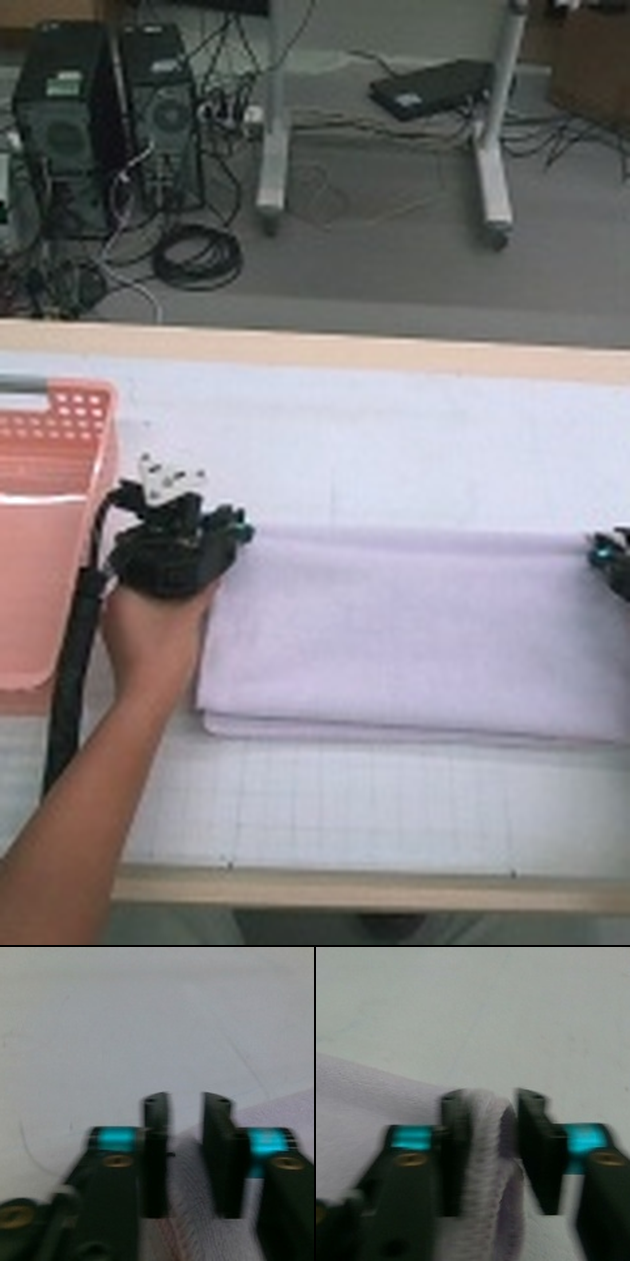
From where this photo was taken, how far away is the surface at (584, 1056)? 172 mm
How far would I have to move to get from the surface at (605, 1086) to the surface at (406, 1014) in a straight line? 129 mm
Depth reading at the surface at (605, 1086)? 159 mm
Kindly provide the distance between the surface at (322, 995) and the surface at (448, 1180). 180 mm
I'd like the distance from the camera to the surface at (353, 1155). 112 mm
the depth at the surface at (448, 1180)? 78 mm
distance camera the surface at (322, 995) 193 mm
